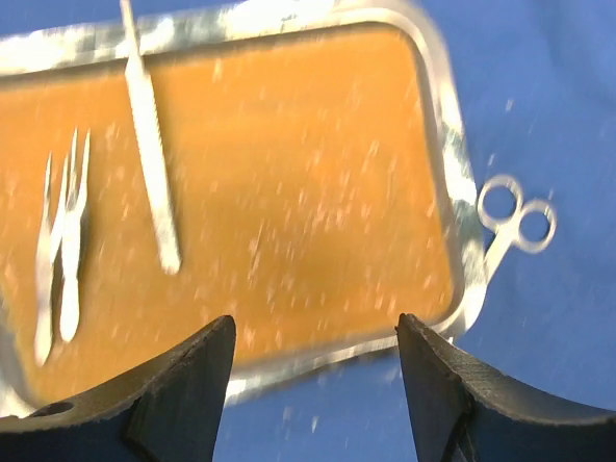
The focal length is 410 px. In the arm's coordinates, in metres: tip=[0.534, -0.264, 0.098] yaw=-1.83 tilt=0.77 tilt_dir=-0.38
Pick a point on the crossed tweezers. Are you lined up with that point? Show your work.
Crossed tweezers: at (60, 236)
Going straight down, the gripper lands at: (308, 289)
Gap right in the image ~ -0.120 m
Gap up in the image ~ 0.028 m
Image right, in the arm's axes = (cos(yaw), sin(yaw)) = (cos(-1.83), sin(-1.83)) = (-0.256, -0.967)
Image up, in the arm's axes = (-sin(yaw), cos(yaw)) = (0.967, -0.256)
Move = gap right * image right + gap up * image up = -0.120 * (-0.256, -0.967) + 0.028 * (0.967, -0.256) = (0.058, 0.109) m
Goal = tip + move = (0.534, -0.264) + (0.058, 0.109) = (0.592, -0.155) m
Length of the move = sqrt(0.058**2 + 0.109**2) = 0.123 m
Lined up (within 0.02 m)? 0.123 >= 0.02, so no
